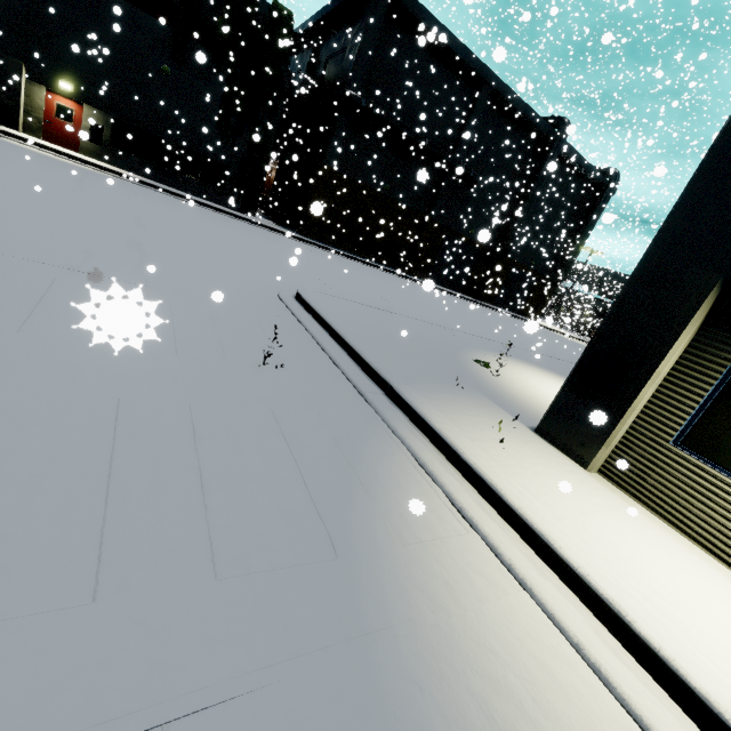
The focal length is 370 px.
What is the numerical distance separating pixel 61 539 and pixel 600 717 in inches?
131

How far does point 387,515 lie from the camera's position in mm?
3162

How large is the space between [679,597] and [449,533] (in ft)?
6.78

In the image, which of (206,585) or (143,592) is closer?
(143,592)

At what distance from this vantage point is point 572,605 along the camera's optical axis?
2895 mm

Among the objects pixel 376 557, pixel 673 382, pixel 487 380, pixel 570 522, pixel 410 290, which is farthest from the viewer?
pixel 410 290

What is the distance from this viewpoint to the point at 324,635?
6.75ft

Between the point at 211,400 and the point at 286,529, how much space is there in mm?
1714

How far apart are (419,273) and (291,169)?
1432 centimetres

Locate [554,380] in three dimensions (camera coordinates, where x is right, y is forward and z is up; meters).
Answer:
(5.66, 10.95, -0.46)

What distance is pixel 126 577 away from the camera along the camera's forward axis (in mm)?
1957

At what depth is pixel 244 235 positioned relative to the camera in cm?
1661

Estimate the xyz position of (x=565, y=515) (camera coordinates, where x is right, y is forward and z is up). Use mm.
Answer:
(2075, 3783, -1555)

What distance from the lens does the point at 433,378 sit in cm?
643

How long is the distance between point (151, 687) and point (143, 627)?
275 millimetres

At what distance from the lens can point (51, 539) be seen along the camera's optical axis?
1.98m

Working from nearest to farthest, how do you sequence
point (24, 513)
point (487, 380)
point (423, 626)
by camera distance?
point (24, 513) → point (423, 626) → point (487, 380)

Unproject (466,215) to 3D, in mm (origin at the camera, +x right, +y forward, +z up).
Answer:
(9083, 32844, 13497)

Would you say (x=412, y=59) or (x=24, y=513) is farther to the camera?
(x=412, y=59)

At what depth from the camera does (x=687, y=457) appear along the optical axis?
4.48 m

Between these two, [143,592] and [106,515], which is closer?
[143,592]

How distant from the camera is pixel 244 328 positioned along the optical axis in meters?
5.96

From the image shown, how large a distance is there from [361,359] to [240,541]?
4001 millimetres
